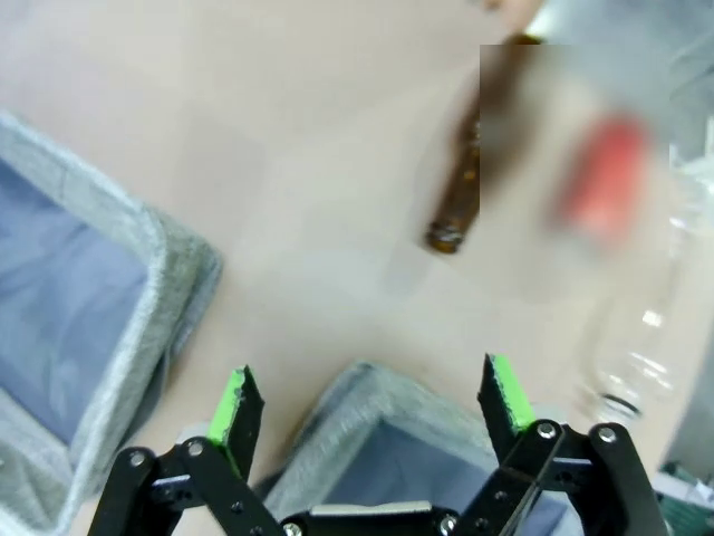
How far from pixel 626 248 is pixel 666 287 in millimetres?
55

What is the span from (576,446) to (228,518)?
8.6cm

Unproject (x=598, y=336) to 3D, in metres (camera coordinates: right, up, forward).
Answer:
(0.190, -0.043, 0.271)

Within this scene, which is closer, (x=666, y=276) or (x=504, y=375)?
(x=504, y=375)

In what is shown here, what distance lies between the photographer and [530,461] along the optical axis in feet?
0.272

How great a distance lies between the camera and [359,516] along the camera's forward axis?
78mm

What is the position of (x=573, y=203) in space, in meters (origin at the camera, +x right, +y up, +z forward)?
(0.172, 0.059, 0.279)

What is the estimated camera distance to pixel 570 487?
0.088m

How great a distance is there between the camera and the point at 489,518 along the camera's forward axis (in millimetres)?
68

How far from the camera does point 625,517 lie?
6.0 cm

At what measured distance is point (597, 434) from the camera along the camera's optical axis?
0.285 feet

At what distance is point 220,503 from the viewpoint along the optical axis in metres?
0.076

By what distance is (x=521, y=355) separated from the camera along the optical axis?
0.261m

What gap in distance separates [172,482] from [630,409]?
325 millimetres

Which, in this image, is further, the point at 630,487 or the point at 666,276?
the point at 666,276

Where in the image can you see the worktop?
(314, 168)

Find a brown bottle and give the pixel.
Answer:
[457,201]

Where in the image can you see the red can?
[602, 180]

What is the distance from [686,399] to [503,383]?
29.8 cm

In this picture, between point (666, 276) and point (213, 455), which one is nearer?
point (213, 455)
